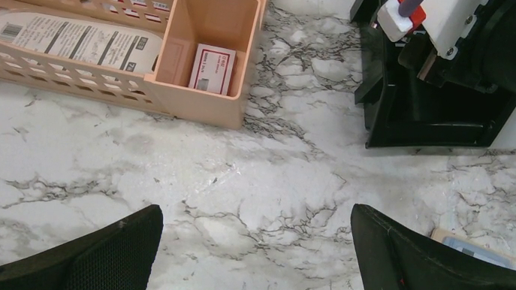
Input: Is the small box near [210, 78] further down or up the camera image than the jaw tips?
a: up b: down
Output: a
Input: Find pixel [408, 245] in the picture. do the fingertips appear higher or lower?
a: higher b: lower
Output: a
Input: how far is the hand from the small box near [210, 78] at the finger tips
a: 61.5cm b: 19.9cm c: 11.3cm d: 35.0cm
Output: b
